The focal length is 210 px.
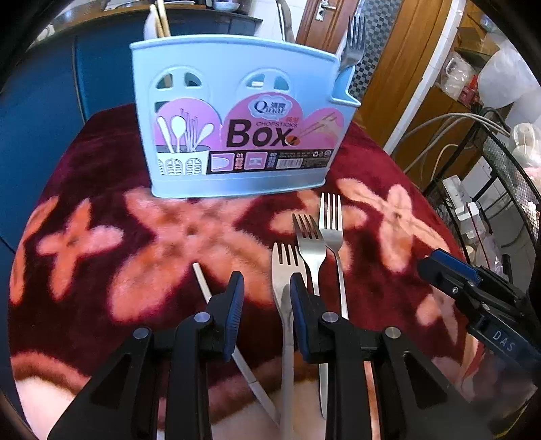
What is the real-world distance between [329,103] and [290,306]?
0.16 m

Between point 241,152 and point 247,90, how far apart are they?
0.05 m

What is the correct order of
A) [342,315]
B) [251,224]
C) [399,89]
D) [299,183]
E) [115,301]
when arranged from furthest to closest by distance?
[399,89] > [299,183] > [251,224] > [342,315] > [115,301]

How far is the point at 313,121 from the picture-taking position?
15.4 cm

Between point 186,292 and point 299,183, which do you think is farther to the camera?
point 299,183

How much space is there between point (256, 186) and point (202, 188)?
5.1cm

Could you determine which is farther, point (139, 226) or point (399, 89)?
point (399, 89)

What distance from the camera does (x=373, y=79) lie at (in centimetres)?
102.9

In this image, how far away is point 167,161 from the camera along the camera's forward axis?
0.15 meters

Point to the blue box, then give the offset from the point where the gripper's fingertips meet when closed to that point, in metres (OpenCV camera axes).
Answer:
(236, 112), offset (-0.023, -0.114, -0.002)

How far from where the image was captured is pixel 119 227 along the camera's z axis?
0.473 ft

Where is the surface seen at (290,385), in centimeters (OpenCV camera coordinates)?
(1.3, 9.7, 9.9)

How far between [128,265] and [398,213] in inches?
11.63

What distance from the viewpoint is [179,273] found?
0.14 metres

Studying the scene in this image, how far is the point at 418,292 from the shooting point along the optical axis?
160 millimetres

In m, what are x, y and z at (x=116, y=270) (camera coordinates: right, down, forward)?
(-0.114, 0.034, 0.121)

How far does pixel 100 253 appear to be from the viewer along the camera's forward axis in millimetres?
125

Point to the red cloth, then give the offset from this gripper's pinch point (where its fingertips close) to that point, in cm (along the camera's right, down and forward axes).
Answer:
(100, 162), offset (-21.1, -11.3, 5.7)

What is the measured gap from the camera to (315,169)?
20.7 centimetres
